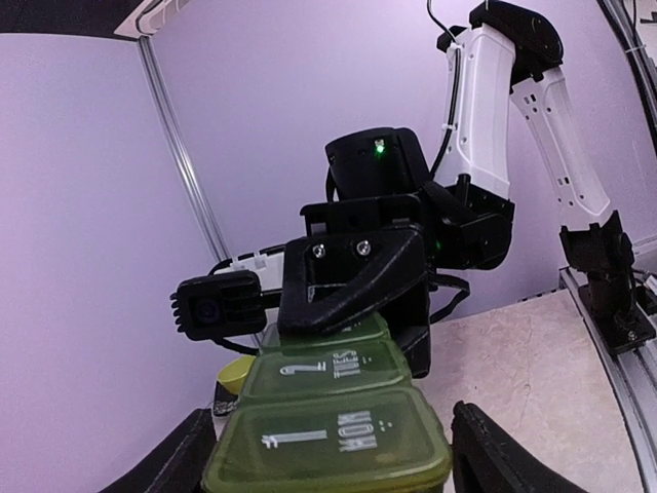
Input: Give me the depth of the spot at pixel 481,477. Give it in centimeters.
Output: 7.2 centimeters
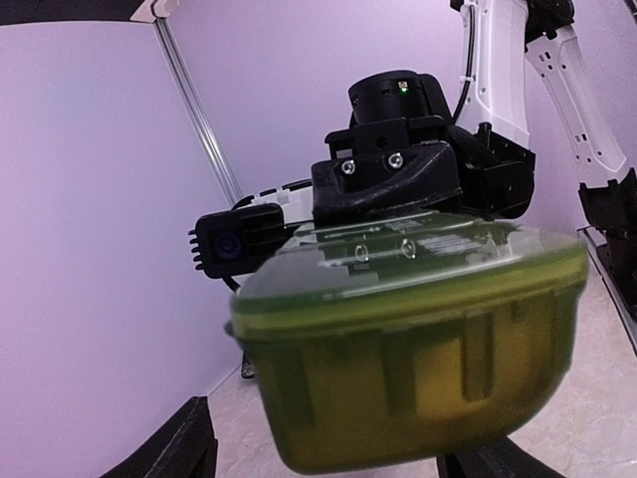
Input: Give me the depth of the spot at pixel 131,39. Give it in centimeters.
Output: 74.1 centimeters
